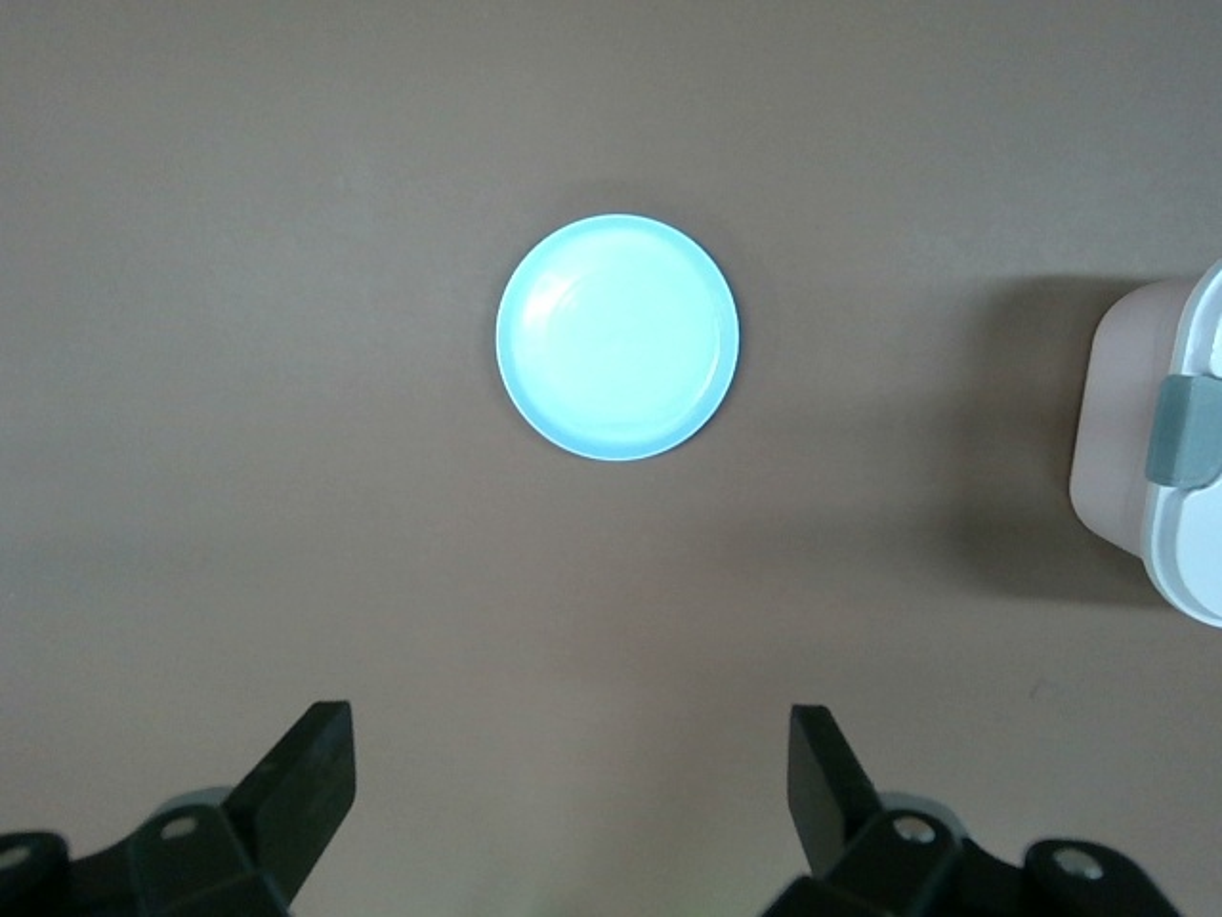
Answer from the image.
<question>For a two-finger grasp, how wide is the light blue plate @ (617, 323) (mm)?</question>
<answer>184</answer>
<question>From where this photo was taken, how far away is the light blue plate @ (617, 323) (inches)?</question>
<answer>22.5</answer>
